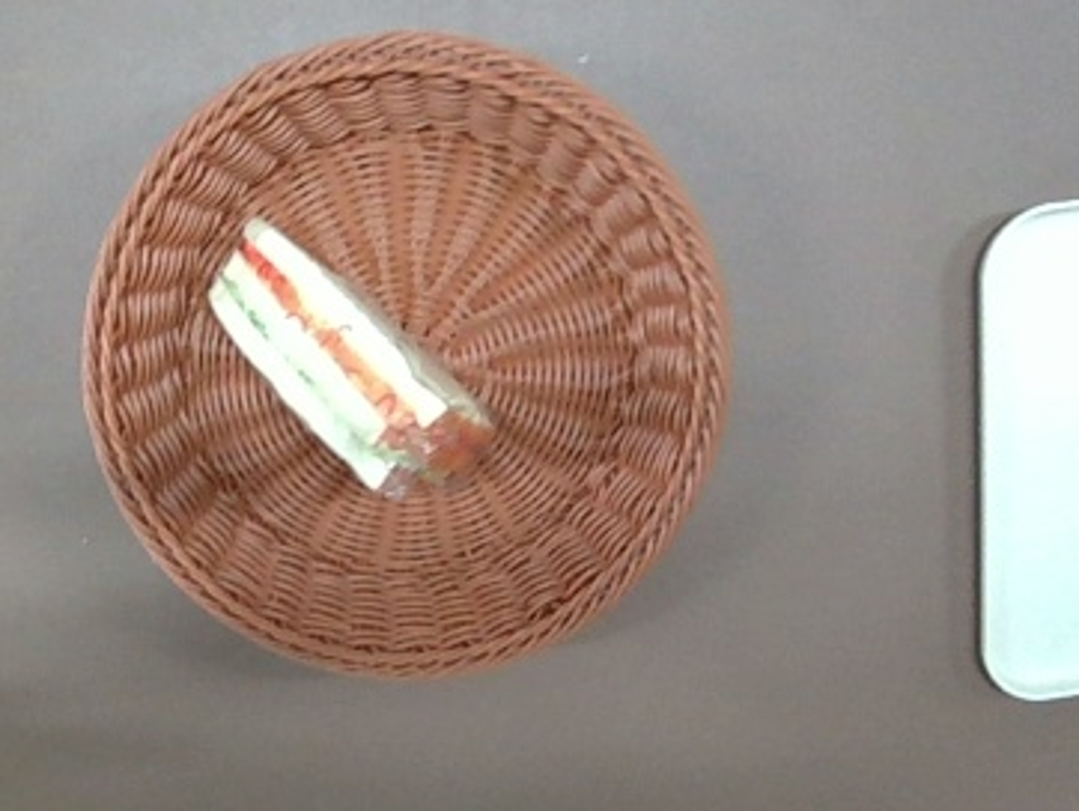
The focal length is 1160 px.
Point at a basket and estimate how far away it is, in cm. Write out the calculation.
Pixel: (579, 535)
Opposite edges: (84, 354), (725, 354)
Apparent size = 725 − 84 = 641 px
Physical size ≈ 29.0 cm
Depth = focal length × physical size ÷ apparent size = 1160 × 29.0 ÷ 641 = 52.5 cm
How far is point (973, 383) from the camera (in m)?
0.593
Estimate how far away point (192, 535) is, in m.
0.558
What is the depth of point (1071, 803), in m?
0.661
